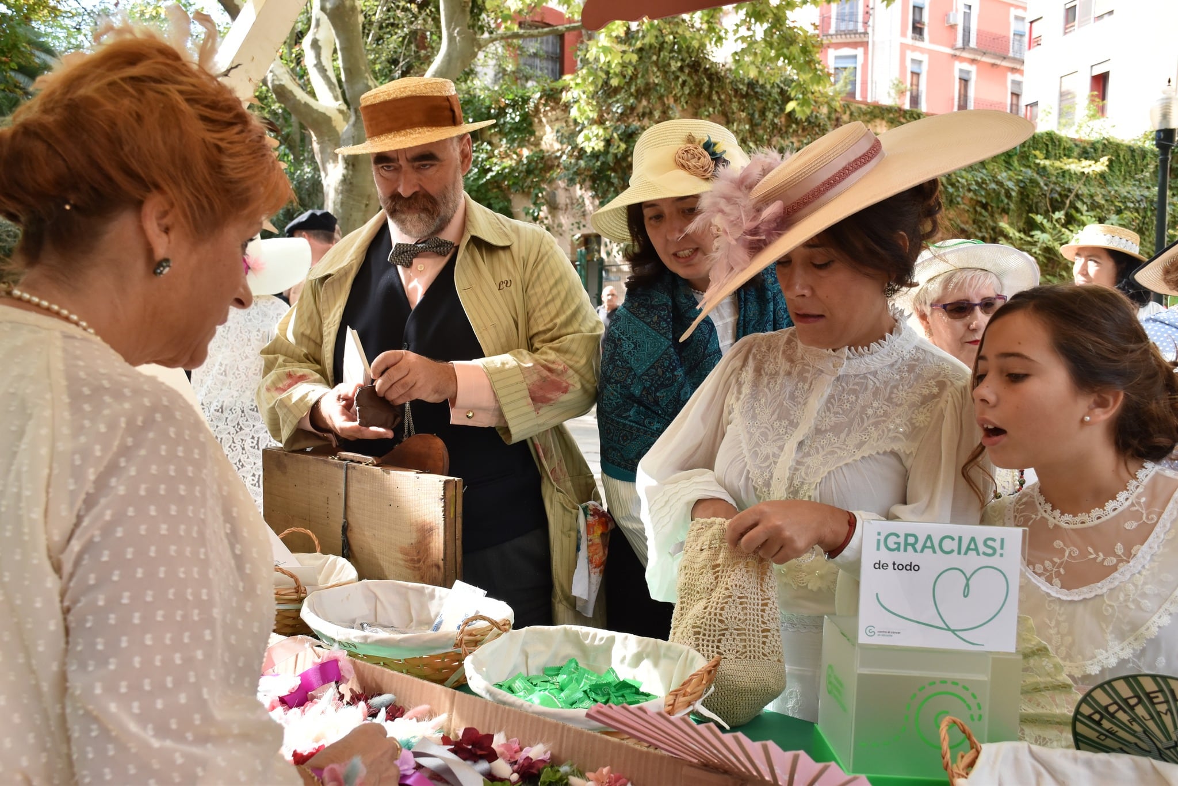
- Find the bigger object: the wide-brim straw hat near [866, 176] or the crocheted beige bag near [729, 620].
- The wide-brim straw hat.
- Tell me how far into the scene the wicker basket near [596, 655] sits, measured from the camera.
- Approximately 5.5 ft.
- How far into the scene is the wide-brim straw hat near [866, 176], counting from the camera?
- Approximately 5.5 ft.
